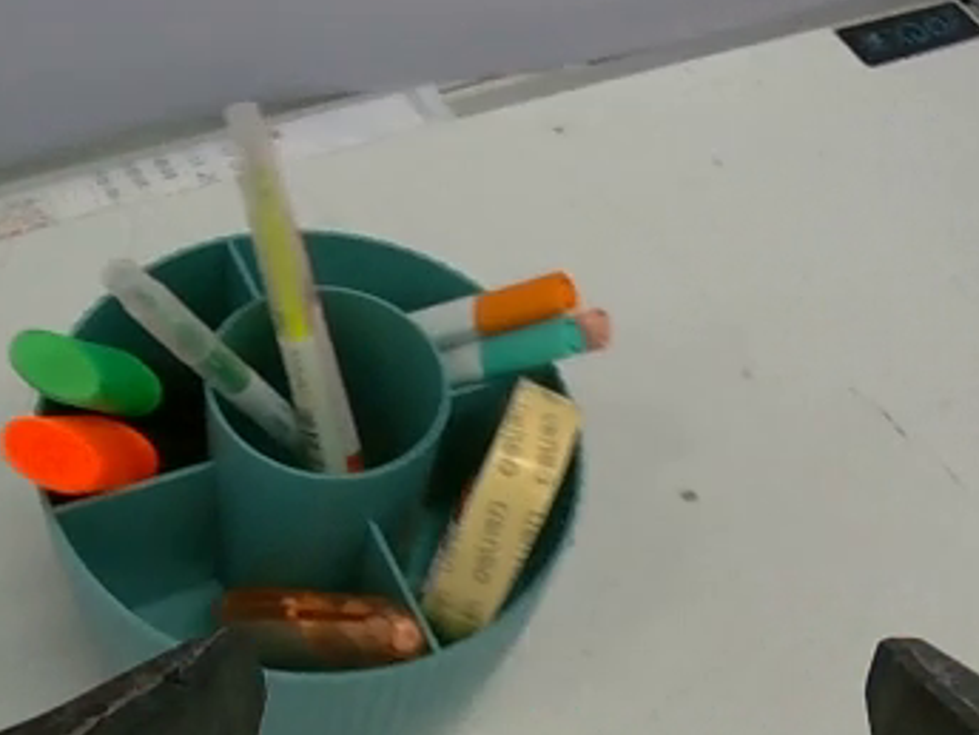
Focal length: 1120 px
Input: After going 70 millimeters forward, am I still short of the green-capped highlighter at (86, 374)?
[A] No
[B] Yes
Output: [B] Yes
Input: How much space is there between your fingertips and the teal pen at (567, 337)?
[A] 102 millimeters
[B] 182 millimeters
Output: [B] 182 millimeters
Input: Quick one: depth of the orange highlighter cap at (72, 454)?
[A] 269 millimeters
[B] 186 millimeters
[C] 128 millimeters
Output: [A] 269 millimeters
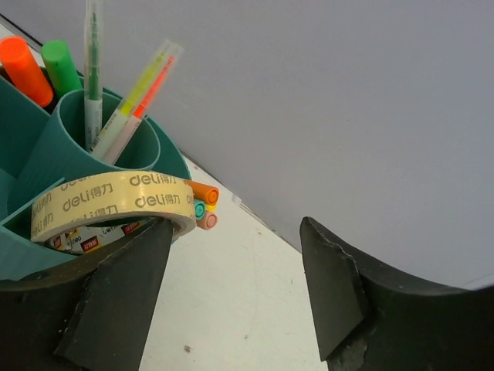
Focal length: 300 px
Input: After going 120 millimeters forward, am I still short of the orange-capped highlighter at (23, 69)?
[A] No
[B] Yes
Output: [A] No
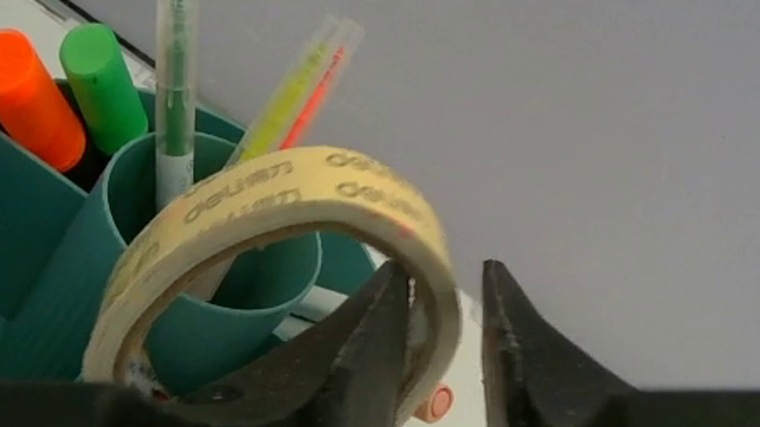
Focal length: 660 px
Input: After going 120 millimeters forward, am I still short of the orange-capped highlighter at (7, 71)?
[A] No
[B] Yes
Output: [A] No
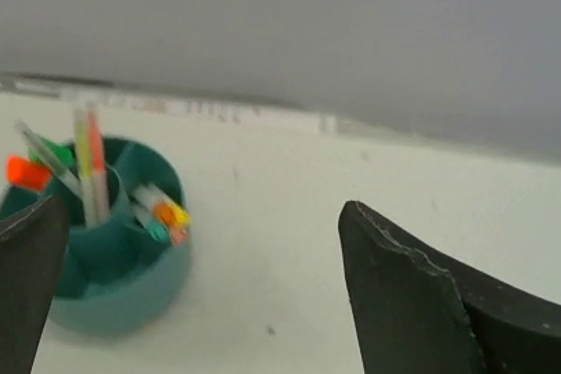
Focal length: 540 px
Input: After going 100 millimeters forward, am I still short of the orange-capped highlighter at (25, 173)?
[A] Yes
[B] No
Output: [A] Yes
